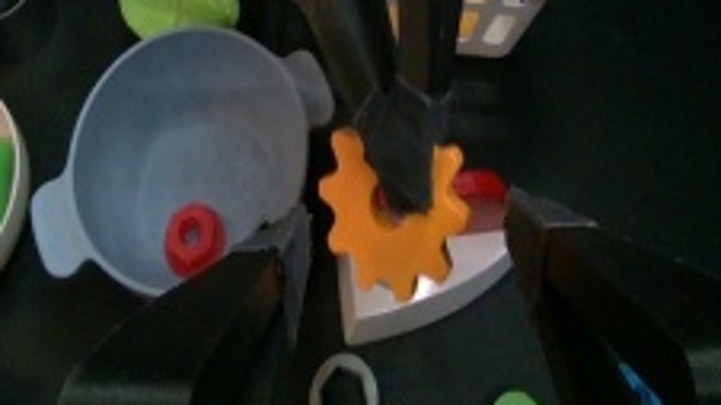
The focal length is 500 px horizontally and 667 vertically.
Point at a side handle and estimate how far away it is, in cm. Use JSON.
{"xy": [62, 231], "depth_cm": 23.4}
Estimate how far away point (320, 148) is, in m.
0.319
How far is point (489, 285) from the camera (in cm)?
30.1
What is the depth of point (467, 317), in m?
0.296
